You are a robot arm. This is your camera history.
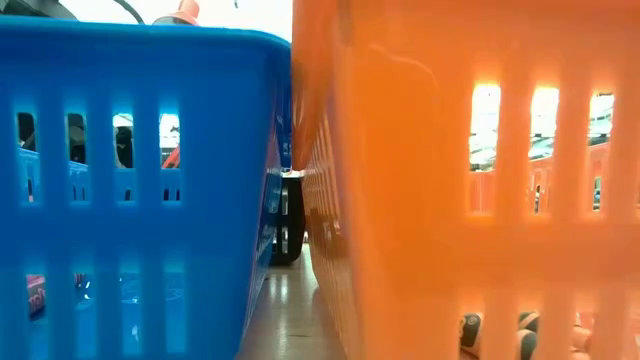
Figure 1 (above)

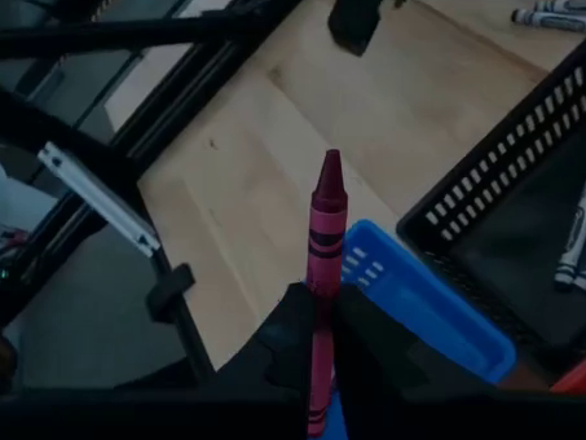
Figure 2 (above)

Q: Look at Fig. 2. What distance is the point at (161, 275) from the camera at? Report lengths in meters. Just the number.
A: 0.418
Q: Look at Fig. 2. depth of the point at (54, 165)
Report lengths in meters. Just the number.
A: 0.417
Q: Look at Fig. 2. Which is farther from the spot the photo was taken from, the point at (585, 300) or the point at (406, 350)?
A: point at (585, 300)
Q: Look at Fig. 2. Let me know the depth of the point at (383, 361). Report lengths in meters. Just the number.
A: 0.065
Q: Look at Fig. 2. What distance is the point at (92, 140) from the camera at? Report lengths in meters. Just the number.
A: 0.442
